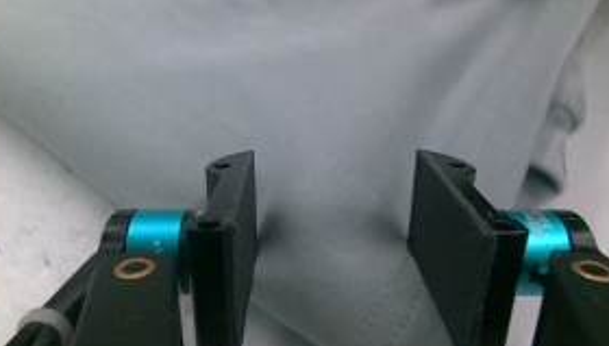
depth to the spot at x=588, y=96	16.0 cm
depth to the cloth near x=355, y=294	9.5 cm
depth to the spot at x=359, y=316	9.4 cm
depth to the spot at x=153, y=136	11.7 cm
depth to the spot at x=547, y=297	7.2 cm
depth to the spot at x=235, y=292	7.7 cm
